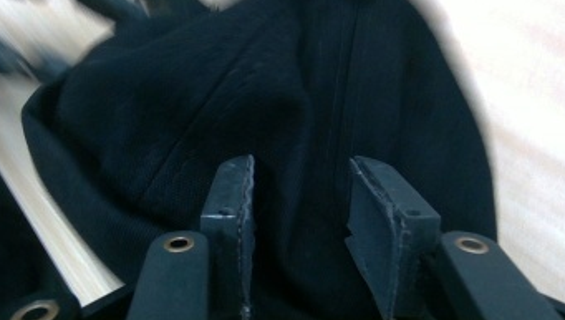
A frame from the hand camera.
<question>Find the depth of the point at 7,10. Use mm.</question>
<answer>278</answer>
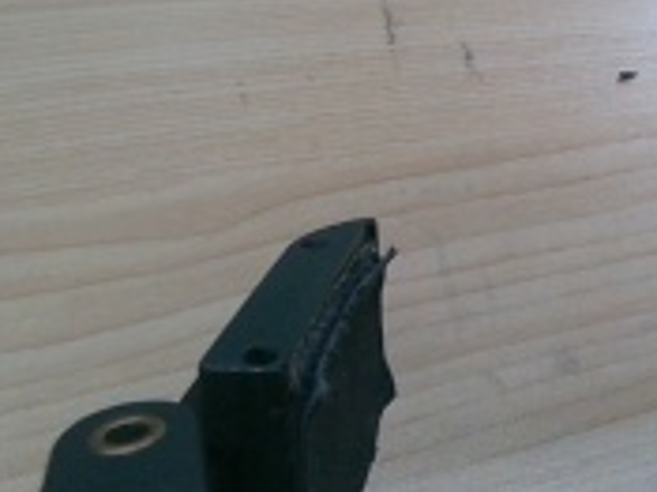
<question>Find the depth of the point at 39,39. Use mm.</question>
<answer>259</answer>
